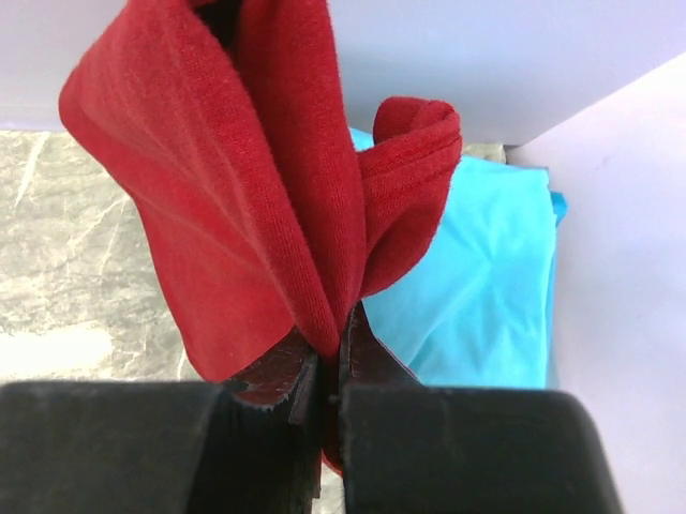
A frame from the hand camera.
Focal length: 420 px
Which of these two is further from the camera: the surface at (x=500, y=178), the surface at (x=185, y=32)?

surface at (x=500, y=178)

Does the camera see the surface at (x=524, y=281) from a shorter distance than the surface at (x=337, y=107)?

no

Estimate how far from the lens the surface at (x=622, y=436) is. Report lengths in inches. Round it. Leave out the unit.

17

